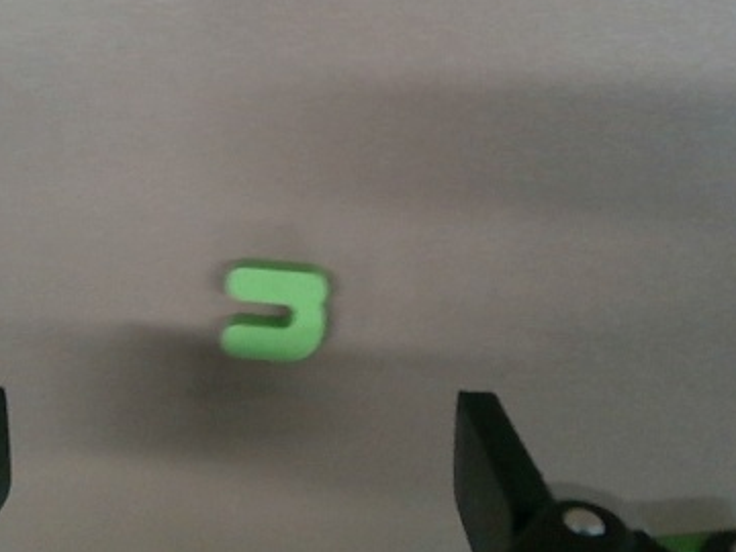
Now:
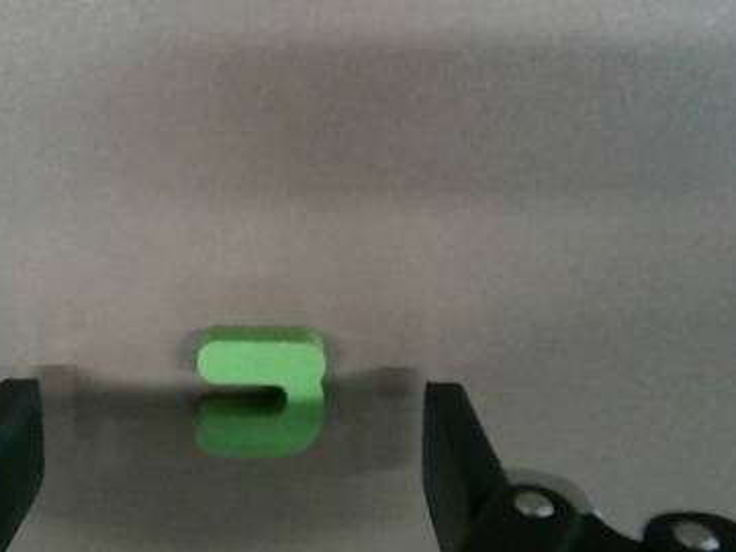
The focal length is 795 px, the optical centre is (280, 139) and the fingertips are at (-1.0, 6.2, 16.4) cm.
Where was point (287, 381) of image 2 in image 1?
[296, 303]
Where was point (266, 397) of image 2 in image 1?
[278, 314]
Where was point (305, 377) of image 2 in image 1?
[311, 300]
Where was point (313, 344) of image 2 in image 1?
[318, 275]
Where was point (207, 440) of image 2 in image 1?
[228, 344]
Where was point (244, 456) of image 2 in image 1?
[257, 359]
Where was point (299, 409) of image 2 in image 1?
[305, 324]
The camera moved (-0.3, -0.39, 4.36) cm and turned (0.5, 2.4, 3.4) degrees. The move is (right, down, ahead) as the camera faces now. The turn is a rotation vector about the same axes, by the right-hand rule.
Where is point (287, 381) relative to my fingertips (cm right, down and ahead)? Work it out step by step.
In image 1: (296, 303)
Lens distortion: small
With the camera's turn undone = (296, 303) rotated by (-0.5, -2.4, -3.4) degrees = (273, 310)
Disparity in y = 310 - 381 = -71 px
Pixels from centre = 310 - 139 = 171 px
Depth = (focal length * move down - pixels from centre * move ahead) / disparity = (795 * (-0.39) - 171 * 4.36) / (-71) = (-310.05 - 745.56) / (-71) = -1055.61 / (-71) = 14.9 cm
Right of the camera = (x - centre x) * depth / focal length = (287 - 280) * 14.9 / 795 = 0.1 cm
Down from the camera = (y - centre y) * depth / focal length = (381 - 139) * 14.9 / 795 = 4.5 cm
Offset = (right, down, depth) - fingertips = (0.1, 4.5, 14.9) - (-1.0, 6.2, 16.4) = (1.1, -1.7, -1.5) cm
Is that point where the fingertips would close? maybe
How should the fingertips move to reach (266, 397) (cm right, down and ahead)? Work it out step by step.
In image 1: (278, 314)
Lens distortion: small
With the camera's turn undone = (278, 314) rotated by (-0.5, -2.4, -3.4) degrees = (255, 322)
Disparity in y = 322 - 397 = -75 px
Pixels from centre = 322 - 139 = 183 px
Depth = (focal length * move down - pixels from centre * move ahead) / disparity = (795 * (-0.39) - 183 * 4.36) / (-75) = (-310.05 - 797.88) / (-75) = -1107.93 / (-75) = 14.8 cm
Right of the camera = (x - centre x) * depth / focal length = (266 - 280) * 14.8 / 795 = -0.3 cm
Down from the camera = (y - centre y) * depth / focal length = (397 - 139) * 14.8 / 795 = 4.8 cm
Offset = (right, down, depth) - fingertips = (-0.3, 4.8, 14.8) - (-1.0, 6.2, 16.4) = (0.7, -1.4, -1.6) cm
Is that point where the fingertips would close? maybe
